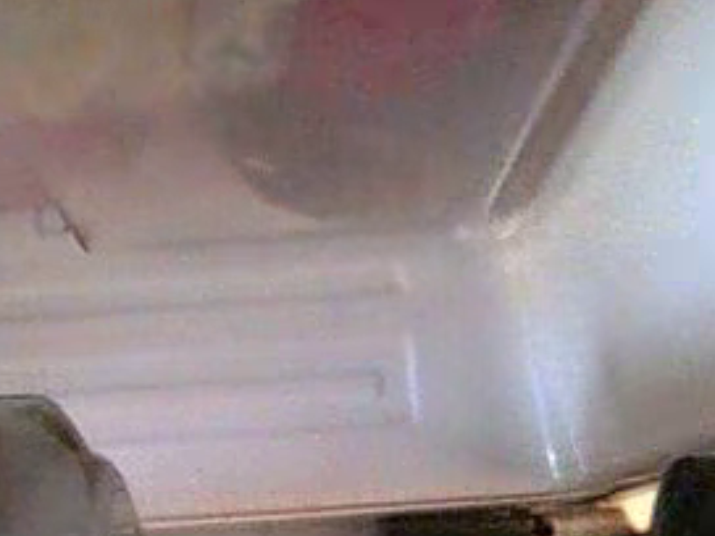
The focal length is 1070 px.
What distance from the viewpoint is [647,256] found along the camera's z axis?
32.9 centimetres

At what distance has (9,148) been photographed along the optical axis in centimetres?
32.8

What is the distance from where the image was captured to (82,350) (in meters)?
0.421

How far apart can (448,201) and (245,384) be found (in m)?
0.107

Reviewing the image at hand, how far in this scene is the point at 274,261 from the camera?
1.398 feet

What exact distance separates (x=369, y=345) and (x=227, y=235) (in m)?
0.071

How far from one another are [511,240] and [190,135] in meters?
0.139

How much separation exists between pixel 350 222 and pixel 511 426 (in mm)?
101

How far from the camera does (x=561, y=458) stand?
40.7 cm

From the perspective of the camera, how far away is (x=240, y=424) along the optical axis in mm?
418

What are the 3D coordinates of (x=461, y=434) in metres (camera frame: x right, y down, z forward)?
(0.040, 0.066, 0.416)

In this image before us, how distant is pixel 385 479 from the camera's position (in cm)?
41.5

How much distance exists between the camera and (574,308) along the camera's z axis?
0.399 metres

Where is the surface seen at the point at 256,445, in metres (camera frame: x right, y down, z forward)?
(-0.041, 0.071, 0.417)

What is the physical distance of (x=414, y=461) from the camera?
416 mm

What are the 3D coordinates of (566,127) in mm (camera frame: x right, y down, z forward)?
(63, -42, 338)

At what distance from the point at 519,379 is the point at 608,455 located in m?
0.049
